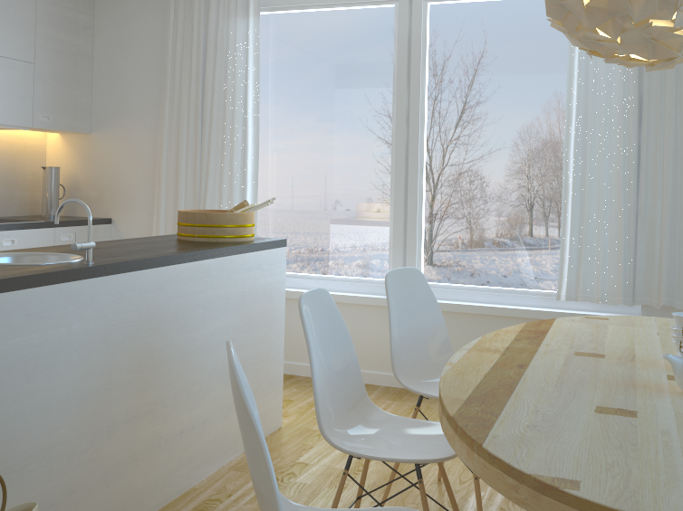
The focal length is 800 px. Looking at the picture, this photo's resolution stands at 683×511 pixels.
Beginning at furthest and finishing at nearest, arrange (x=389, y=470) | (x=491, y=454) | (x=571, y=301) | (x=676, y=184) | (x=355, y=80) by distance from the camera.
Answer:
(x=355, y=80) → (x=571, y=301) → (x=676, y=184) → (x=389, y=470) → (x=491, y=454)

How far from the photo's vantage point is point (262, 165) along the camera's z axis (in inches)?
209

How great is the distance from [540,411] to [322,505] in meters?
1.52

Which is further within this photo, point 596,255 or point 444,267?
point 444,267

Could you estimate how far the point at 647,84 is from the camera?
4.32m

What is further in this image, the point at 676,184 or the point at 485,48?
the point at 485,48

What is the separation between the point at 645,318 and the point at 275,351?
5.65ft

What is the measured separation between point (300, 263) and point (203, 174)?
870 millimetres

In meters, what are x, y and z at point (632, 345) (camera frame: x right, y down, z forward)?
(0.96, 0.29, 2.73)

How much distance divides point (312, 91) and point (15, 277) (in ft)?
10.5

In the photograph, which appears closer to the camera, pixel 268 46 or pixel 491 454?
pixel 491 454

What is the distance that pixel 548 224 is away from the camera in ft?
15.5

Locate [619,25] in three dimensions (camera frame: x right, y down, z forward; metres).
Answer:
(0.74, -0.61, 2.11)

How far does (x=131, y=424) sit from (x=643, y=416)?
1750mm

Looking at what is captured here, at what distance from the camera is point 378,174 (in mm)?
5046

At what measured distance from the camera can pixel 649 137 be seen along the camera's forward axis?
4349 mm

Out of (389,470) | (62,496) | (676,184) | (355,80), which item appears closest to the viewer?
(62,496)

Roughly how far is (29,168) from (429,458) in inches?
170

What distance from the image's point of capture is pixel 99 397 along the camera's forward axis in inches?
106

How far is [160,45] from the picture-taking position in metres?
5.40

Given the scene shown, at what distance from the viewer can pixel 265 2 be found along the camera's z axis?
204 inches

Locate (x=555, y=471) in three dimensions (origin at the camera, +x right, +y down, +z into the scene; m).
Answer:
(0.39, 0.39, 1.51)

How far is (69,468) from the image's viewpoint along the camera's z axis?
2567mm
